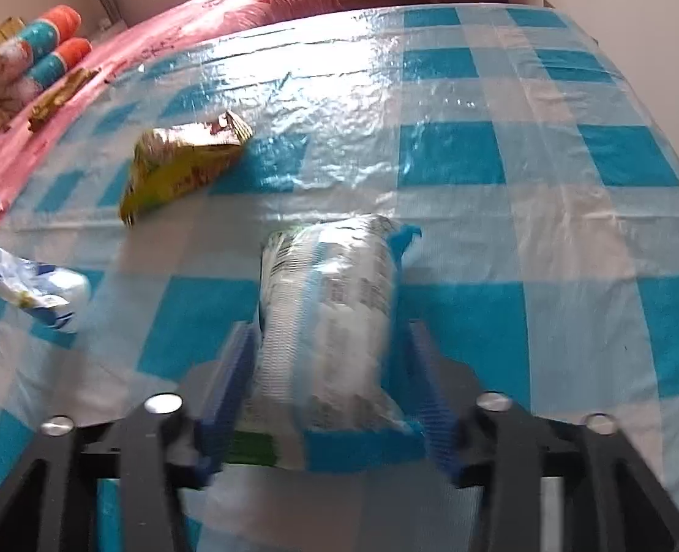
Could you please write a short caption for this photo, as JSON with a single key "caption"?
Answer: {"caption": "A gripper with its fingers either side of a packet on a checked tablecloth, with other wrapped items nearby"}
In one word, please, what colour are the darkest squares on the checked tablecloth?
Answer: Blue
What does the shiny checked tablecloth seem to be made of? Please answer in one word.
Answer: Plastic
How much farther from the camera is point (193, 65) than point (343, 199) (centimetres)?
Answer: ~17.2 cm
